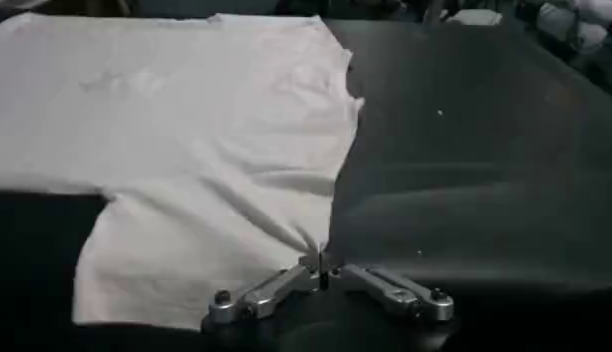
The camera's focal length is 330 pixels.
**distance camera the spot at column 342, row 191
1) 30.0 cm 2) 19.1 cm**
1) 30.0 cm

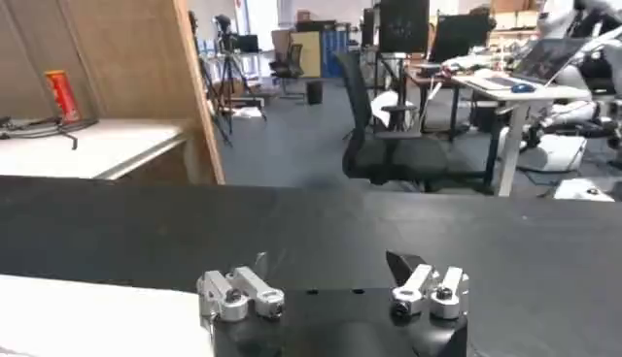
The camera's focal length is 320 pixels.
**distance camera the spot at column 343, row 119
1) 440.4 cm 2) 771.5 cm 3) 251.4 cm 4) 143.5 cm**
1) 440.4 cm

